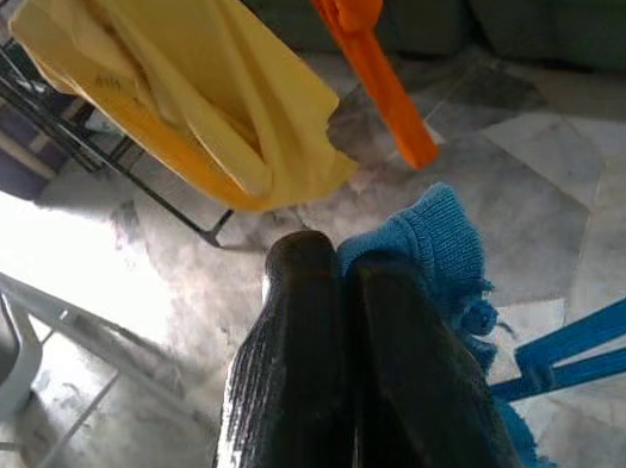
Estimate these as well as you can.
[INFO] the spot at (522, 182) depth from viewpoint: 38 inches.
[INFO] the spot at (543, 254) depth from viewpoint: 35 inches.
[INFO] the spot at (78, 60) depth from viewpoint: 27 inches.
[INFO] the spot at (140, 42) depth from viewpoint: 26 inches.
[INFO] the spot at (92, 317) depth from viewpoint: 49 inches.
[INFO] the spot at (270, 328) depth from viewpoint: 3 inches.
